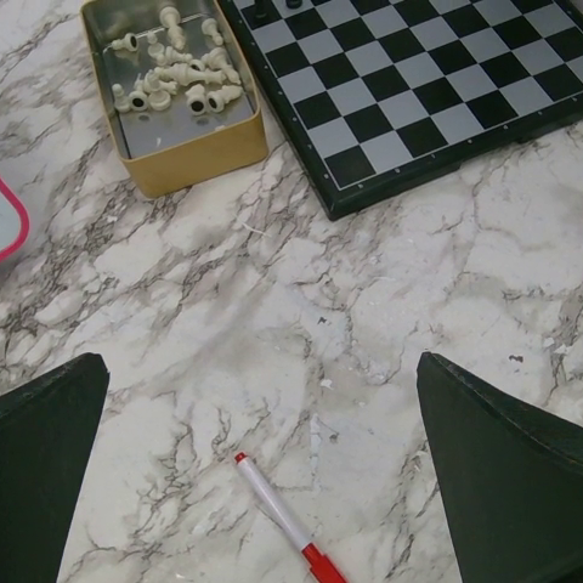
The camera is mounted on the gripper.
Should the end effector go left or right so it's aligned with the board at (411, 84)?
Going by the photo, right.

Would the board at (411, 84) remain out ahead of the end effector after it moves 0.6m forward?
no

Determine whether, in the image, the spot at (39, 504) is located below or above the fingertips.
The spot at (39, 504) appears below the fingertips in the image.

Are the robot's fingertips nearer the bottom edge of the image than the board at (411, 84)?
Yes.

